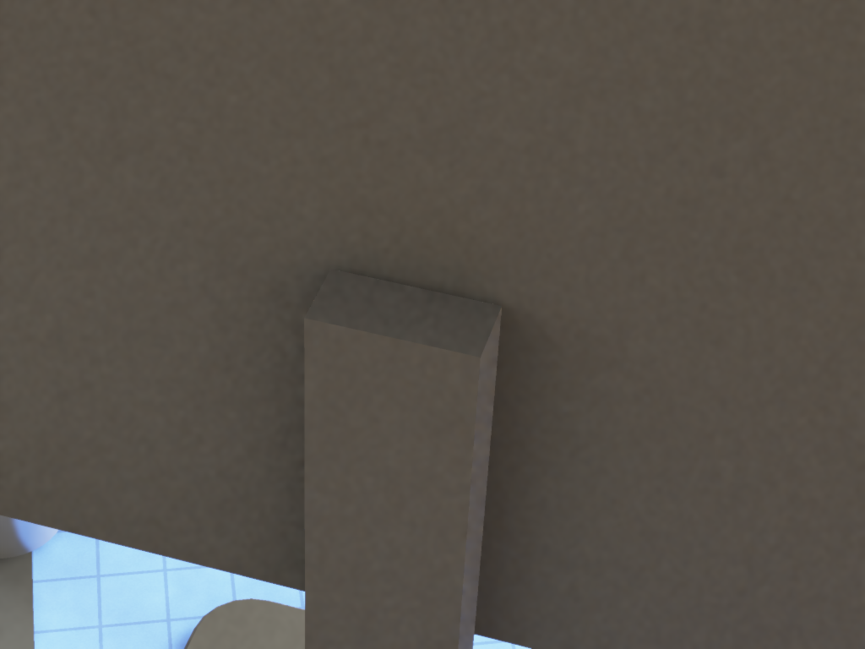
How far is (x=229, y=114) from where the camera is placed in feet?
1.879

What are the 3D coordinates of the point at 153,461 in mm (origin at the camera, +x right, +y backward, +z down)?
(-99, -679, 48)

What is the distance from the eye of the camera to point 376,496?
61.9 centimetres

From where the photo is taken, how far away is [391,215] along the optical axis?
57.9 cm

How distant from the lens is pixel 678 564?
637 mm

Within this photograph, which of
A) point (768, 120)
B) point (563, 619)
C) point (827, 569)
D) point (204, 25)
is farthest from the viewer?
point (563, 619)

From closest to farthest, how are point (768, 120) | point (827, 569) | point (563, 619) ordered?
point (768, 120) → point (827, 569) → point (563, 619)

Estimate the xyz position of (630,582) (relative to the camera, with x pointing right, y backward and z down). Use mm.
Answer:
(67, -649, 87)

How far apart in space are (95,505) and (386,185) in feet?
0.661

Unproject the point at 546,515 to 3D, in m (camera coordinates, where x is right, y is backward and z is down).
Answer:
(0.038, -0.640, 0.064)

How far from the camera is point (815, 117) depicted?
0.517m

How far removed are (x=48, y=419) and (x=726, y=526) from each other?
24.1cm

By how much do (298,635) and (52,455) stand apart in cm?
18.4

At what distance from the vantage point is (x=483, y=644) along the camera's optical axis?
0.847 metres

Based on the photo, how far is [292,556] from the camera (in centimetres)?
69.0

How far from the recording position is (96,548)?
881 mm

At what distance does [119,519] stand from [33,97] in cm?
18.1

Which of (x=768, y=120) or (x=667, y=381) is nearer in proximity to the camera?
(x=768, y=120)

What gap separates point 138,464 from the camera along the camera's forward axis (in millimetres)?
683

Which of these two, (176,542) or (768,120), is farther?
(176,542)

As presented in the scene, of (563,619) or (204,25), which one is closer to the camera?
(204,25)

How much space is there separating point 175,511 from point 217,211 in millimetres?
142

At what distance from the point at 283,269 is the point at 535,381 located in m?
0.087
